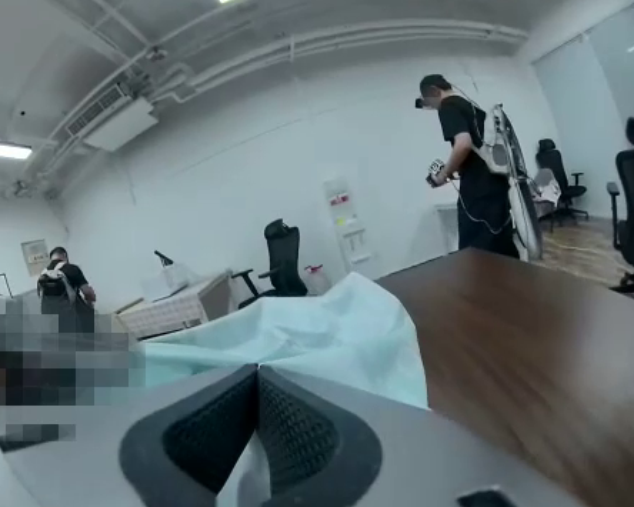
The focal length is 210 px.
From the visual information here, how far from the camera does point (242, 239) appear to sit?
2.391 metres

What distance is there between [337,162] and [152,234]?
2494 millimetres

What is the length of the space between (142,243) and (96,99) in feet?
6.114

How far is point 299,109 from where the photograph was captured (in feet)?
7.395

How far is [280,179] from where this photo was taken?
2.340 metres

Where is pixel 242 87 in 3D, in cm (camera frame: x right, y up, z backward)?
(-79.1, 202.9, -214.8)

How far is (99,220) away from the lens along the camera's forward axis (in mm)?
2152

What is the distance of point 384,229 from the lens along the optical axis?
251.0cm

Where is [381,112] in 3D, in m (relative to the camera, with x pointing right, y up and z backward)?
(0.819, 1.626, -2.328)

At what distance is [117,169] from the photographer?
2090 mm

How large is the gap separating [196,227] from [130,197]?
1.133 meters

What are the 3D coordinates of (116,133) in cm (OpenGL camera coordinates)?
(-222.6, 148.4, -163.8)

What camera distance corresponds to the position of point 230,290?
96.05 inches

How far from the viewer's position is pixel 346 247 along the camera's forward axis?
89.48 inches

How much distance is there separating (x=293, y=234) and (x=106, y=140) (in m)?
2.542

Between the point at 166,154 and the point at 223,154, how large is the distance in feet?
2.620

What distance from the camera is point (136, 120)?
167.6 cm

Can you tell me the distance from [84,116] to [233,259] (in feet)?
7.795
